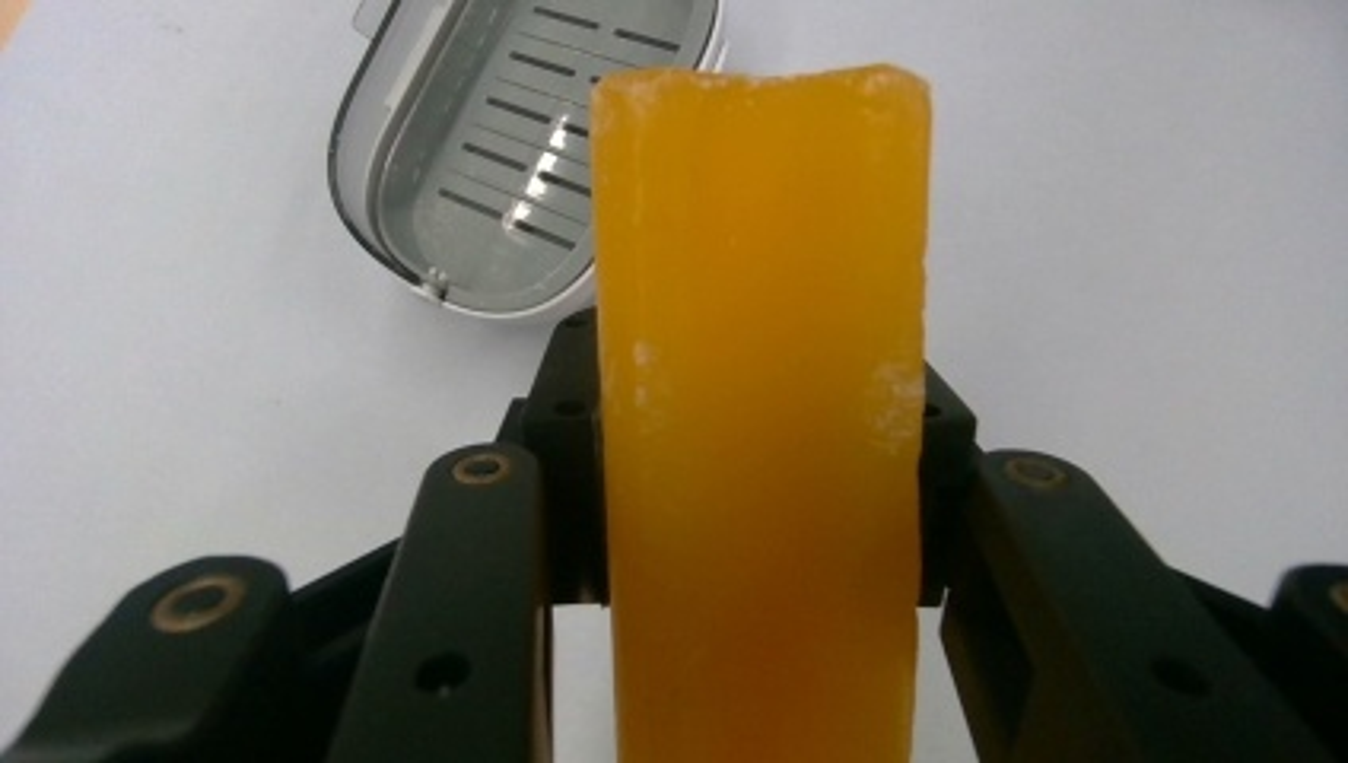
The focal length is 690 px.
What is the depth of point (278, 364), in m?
0.244
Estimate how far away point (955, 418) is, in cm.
8.1
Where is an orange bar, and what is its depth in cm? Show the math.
Location: (761, 173)
Opposite edges: (605, 414), (920, 414)
Size in pixels = 920 − 605 = 315 px
Real size ≈ 3.4 cm
Distance from the camera = focal length × real size ÷ size in pixels = 690 × 3.4 ÷ 315 = 7.4 cm
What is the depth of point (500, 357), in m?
0.240
